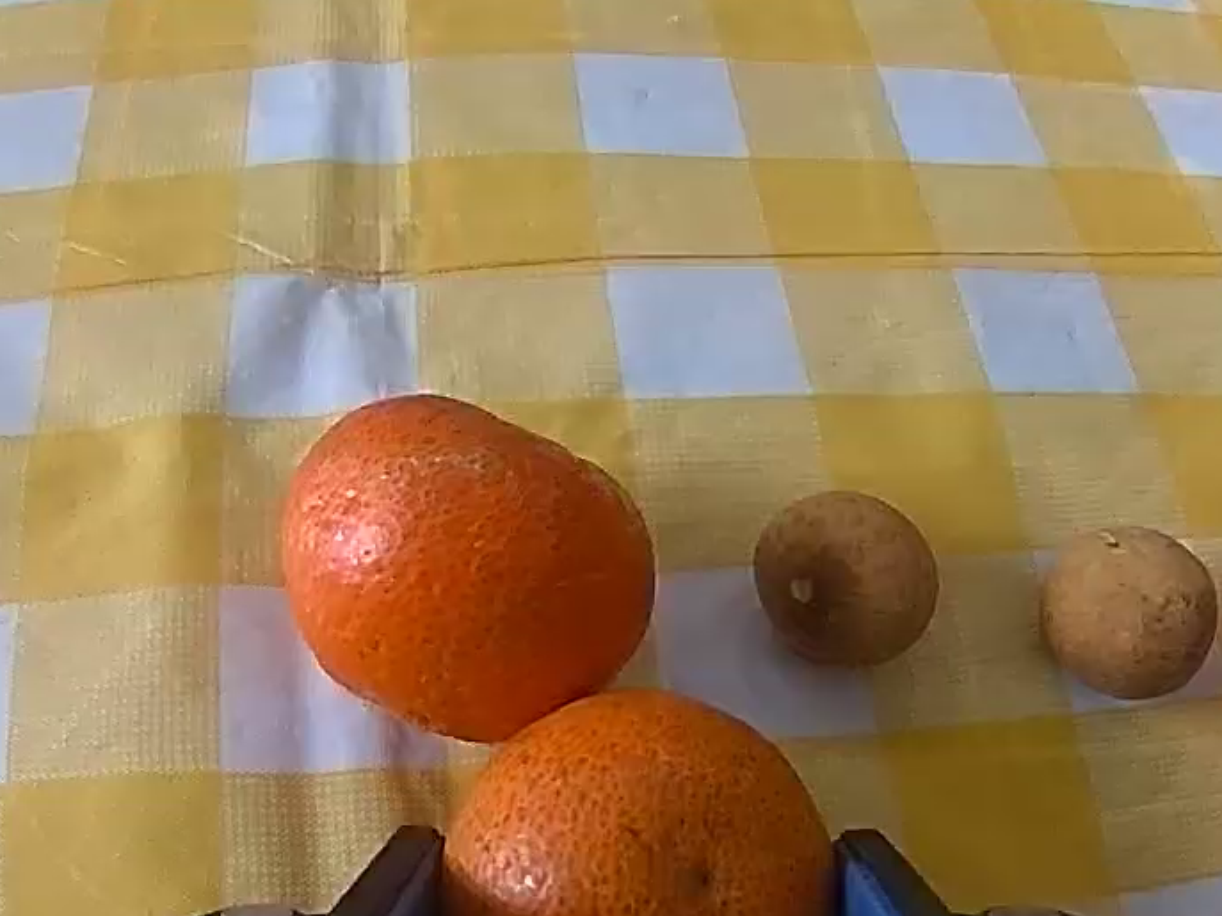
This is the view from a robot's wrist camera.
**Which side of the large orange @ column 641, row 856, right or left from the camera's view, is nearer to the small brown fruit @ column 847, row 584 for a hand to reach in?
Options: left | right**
right

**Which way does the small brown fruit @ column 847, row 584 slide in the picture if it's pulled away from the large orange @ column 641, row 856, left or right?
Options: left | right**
right

